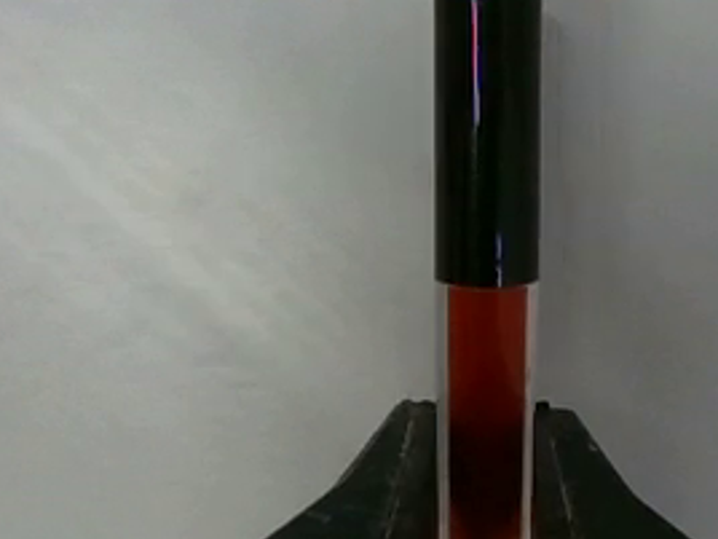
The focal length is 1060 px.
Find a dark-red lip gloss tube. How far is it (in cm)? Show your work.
Pixel: (483, 6)
Endpoints: (443, 343), (531, 343)
Apparent size = 531 − 443 = 88 px
Real size ≈ 1.1 cm
Distance from the camera = focal length × real size ÷ apparent size = 1060 × 1.1 ÷ 88 = 13.2 cm
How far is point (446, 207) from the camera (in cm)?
13.0
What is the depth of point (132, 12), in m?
0.158
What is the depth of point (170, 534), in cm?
17.8
